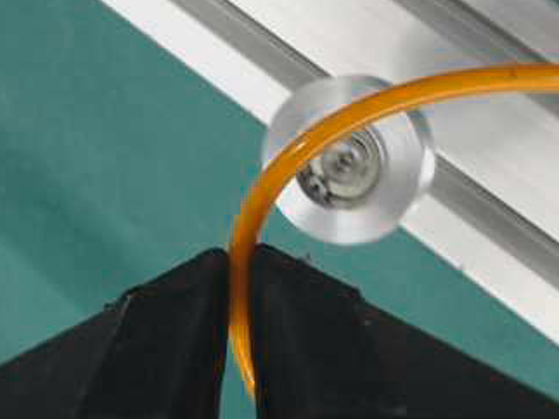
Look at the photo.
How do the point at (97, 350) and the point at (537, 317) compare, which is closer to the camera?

The point at (97, 350).

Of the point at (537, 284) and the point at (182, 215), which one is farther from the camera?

The point at (182, 215).

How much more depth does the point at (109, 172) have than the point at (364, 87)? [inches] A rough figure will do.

About 4 inches.

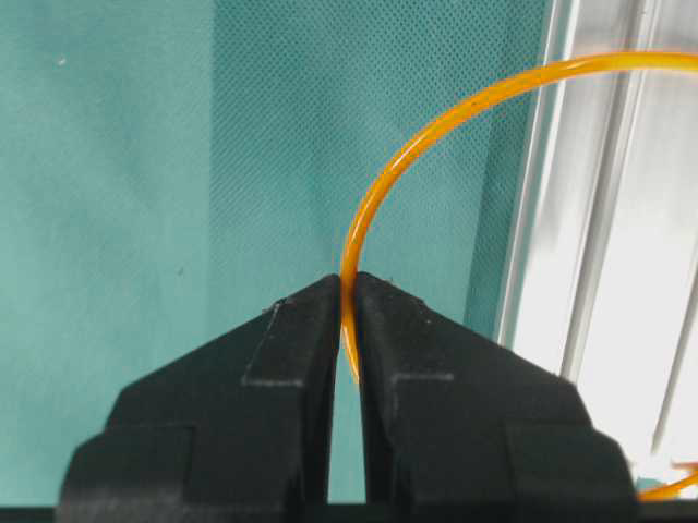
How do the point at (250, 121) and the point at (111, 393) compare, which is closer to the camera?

The point at (250, 121).

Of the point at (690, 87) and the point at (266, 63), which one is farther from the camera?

The point at (266, 63).

